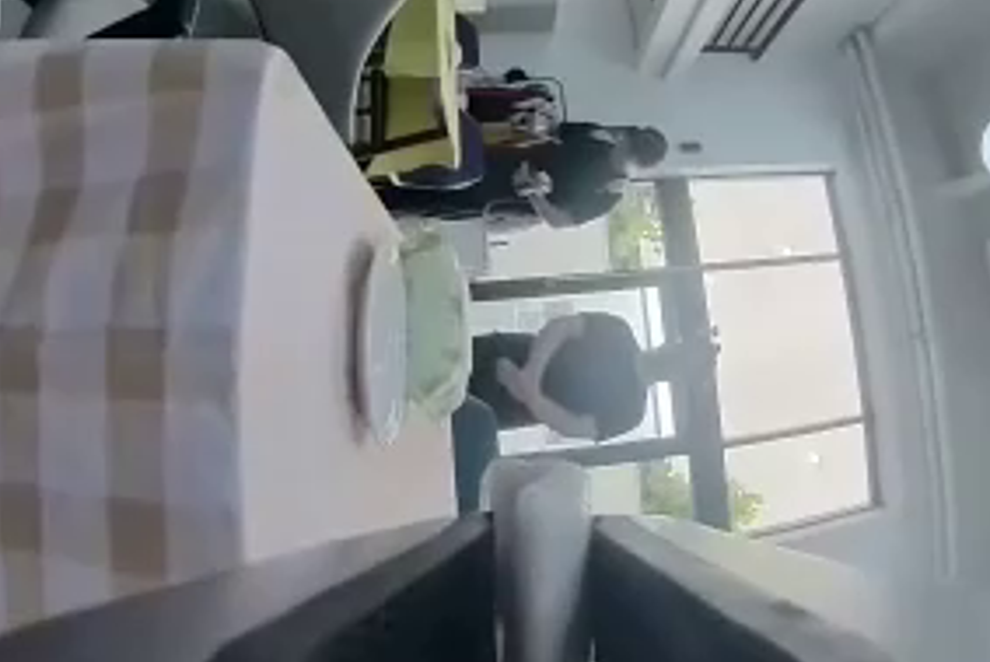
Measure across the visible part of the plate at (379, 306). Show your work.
True size ~ 14.4 cm
Opposite edges: (379, 246), (379, 439)
Size in the image = 439 - 246 = 193 px
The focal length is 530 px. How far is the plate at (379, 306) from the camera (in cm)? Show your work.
Depth = focal length * true size / size in the image = 530 * 14.4 / 193 = 39.5 cm
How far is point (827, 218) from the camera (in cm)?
470.1
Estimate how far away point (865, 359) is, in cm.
429.6
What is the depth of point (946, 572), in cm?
346.6
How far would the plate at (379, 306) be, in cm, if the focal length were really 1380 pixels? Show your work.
Depth = focal length * true size / size in the image = 1380 * 14.4 / 193 = 103.0 cm
